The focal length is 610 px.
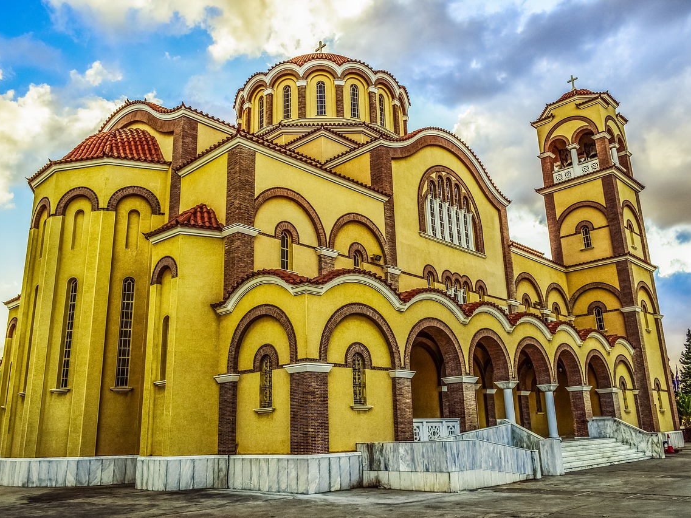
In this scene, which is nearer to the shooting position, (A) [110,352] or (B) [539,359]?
(A) [110,352]

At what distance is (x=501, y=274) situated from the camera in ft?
87.8

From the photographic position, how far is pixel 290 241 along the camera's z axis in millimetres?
18581

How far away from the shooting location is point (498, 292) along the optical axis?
86.3 feet

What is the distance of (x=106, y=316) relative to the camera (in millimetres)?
17917

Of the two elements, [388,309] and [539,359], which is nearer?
[388,309]

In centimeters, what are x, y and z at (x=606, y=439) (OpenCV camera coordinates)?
(950, 658, 2224)

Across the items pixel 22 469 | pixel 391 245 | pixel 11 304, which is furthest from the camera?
pixel 11 304

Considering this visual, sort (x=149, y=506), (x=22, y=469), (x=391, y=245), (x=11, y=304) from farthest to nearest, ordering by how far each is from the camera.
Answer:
1. (x=11, y=304)
2. (x=391, y=245)
3. (x=22, y=469)
4. (x=149, y=506)

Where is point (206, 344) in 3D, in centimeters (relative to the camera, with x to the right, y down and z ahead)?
(-371, 228, 1635)

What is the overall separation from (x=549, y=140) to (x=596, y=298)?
367 inches

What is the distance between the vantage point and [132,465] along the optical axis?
1718 cm

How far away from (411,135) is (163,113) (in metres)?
9.12

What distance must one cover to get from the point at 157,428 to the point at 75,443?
276 centimetres

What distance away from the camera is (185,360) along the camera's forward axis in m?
15.8

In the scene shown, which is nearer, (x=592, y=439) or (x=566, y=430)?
(x=592, y=439)

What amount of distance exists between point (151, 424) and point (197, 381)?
1672 millimetres

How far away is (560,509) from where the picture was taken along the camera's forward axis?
10.5 meters

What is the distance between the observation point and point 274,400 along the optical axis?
48.8 feet

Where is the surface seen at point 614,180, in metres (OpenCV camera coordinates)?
(13.91, -4.06, 31.60)

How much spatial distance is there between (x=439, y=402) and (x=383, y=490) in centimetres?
744

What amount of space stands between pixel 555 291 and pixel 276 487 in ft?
71.4

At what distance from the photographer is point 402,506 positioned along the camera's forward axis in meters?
11.3
